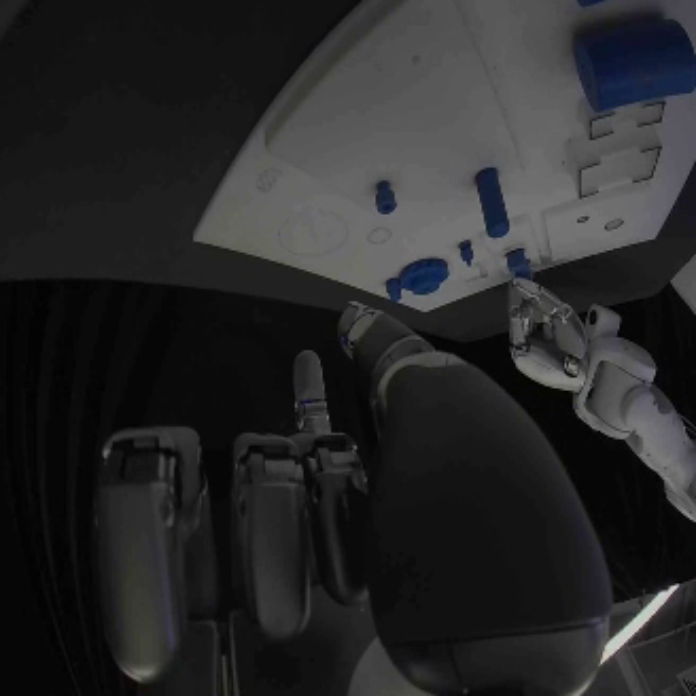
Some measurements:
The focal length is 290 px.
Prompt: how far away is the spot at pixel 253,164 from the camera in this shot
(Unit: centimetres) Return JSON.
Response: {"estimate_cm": 16.5}

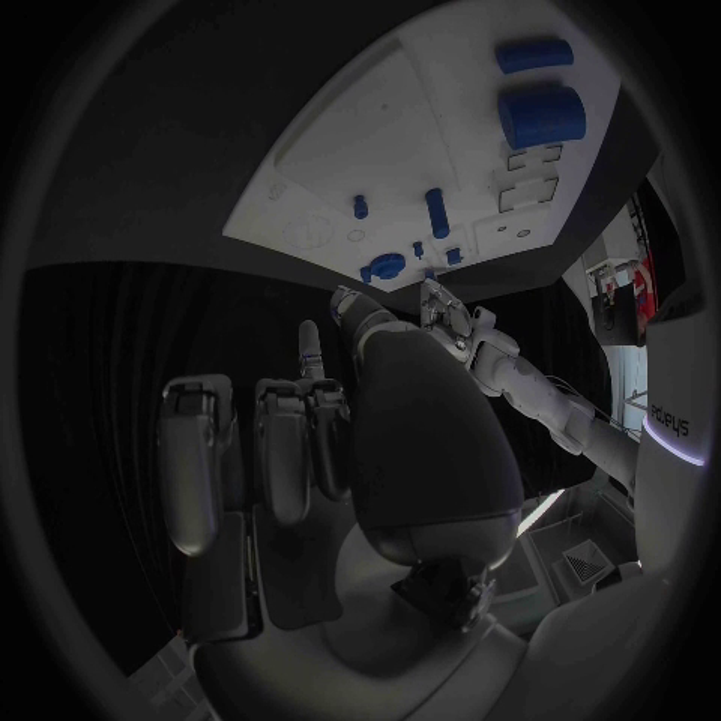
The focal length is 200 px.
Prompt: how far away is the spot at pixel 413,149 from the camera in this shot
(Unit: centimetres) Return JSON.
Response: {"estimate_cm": 11.5}

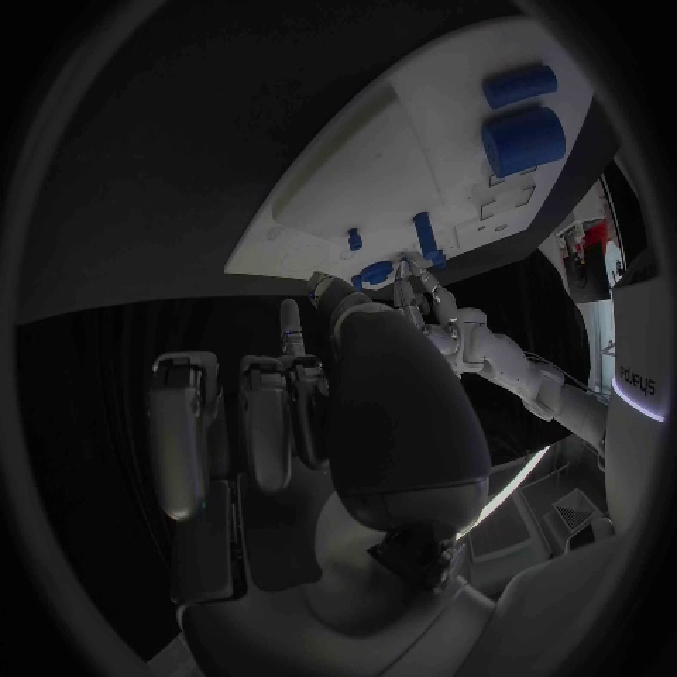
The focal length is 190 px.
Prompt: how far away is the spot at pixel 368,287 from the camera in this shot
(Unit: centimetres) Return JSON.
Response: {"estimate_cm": 46.1}

